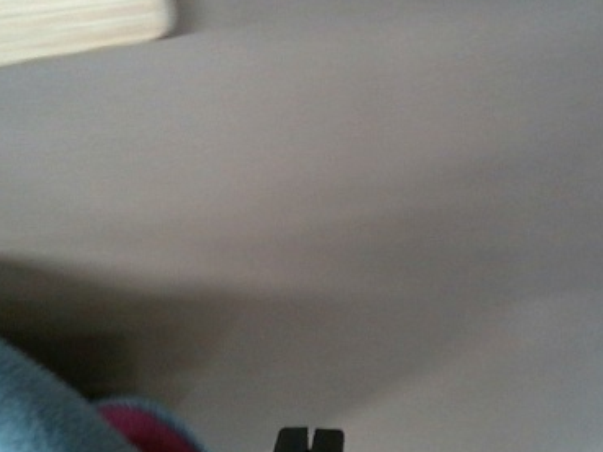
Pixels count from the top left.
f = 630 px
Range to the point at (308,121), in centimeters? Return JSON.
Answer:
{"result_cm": 20.3}
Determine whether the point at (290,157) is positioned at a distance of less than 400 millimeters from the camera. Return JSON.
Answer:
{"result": true}
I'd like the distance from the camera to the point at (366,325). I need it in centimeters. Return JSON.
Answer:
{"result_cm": 24.0}
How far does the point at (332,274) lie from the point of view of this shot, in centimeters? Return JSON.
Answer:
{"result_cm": 22.9}
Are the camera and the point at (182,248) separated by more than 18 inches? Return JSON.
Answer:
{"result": false}
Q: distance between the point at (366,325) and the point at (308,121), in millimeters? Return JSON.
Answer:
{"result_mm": 84}
